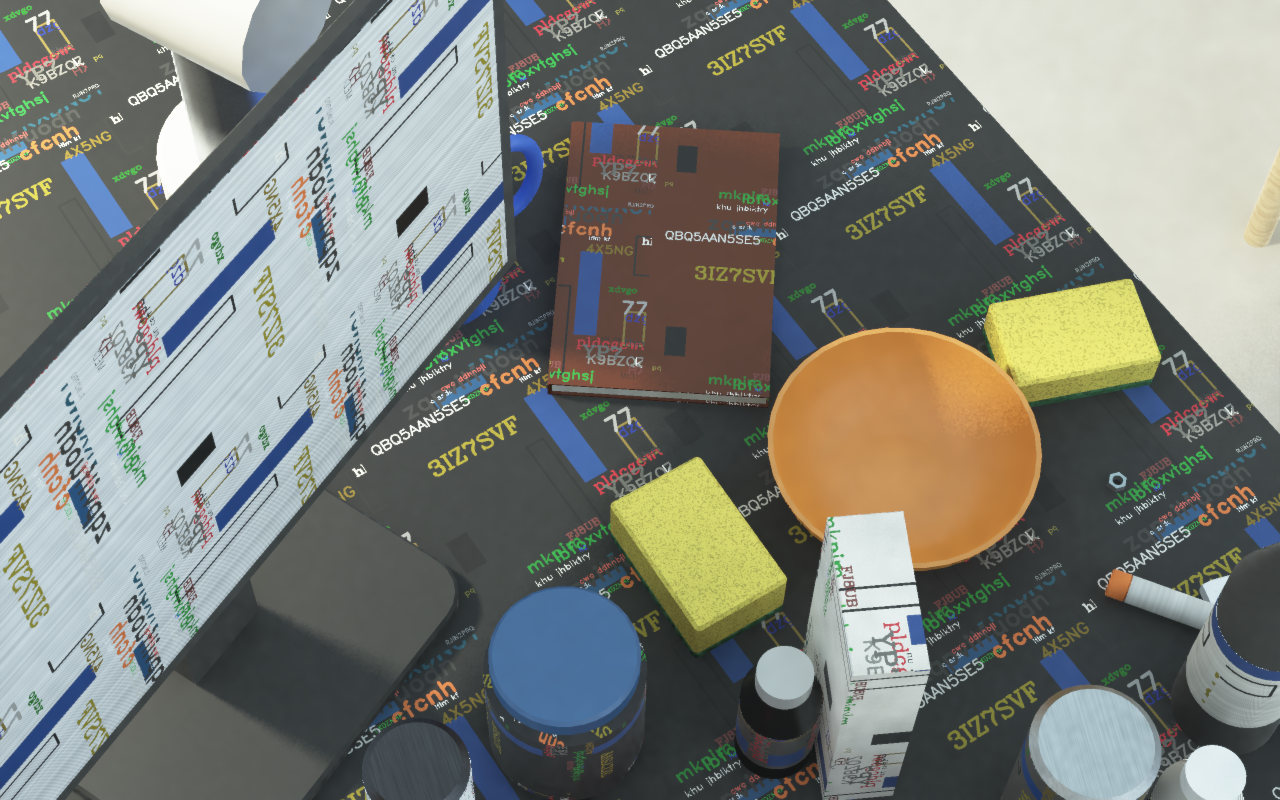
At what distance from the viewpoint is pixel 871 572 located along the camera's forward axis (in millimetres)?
1196

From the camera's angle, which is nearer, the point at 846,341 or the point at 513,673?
the point at 513,673

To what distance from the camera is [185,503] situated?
117.6 cm

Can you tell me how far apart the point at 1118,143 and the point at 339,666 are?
1525mm

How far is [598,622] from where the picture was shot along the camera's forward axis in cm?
125.5

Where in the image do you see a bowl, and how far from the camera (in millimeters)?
[907, 441], 1426 millimeters

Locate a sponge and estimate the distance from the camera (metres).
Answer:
[697,557], 1.347 metres

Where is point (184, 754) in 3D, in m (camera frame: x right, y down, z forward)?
(-0.246, 0.192, 1.316)

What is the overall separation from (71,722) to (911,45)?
2.330 ft

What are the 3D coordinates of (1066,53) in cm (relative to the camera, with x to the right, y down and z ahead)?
(47.3, -38.4, 269.8)

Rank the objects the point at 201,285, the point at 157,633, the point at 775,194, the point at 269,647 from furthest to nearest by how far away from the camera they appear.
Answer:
the point at 775,194 > the point at 269,647 > the point at 157,633 > the point at 201,285

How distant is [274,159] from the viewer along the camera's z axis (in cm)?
107.1

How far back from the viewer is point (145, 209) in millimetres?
1503

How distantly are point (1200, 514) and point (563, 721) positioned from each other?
41.8 centimetres

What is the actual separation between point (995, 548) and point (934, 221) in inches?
8.91

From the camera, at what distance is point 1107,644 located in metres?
1.368

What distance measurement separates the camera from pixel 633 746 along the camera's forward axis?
1297 millimetres

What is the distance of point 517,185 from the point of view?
1517 millimetres

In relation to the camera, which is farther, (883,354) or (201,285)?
(883,354)
